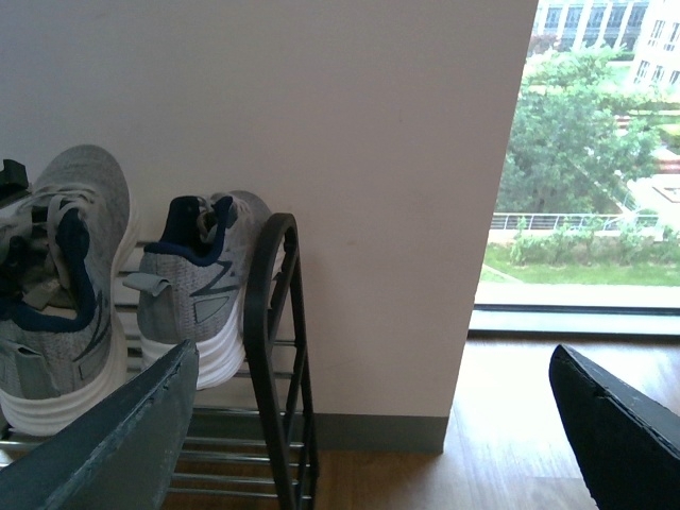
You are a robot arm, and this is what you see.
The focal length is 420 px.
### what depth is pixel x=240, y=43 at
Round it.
40 centimeters

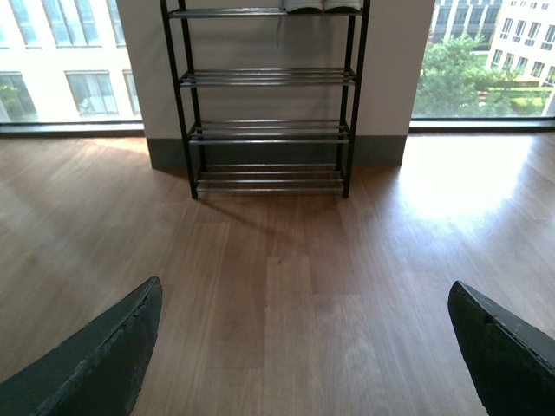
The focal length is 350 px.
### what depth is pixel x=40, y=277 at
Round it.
82 centimeters

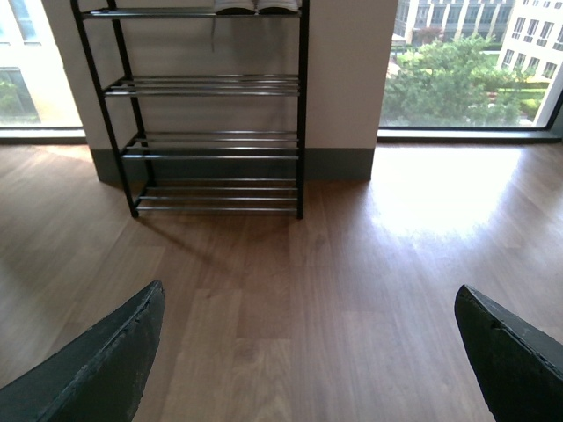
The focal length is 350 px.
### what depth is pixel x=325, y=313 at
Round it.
76 centimeters

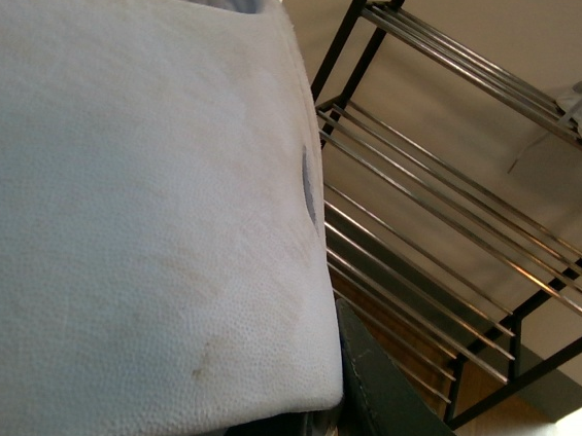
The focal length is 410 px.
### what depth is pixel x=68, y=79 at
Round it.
6 centimeters

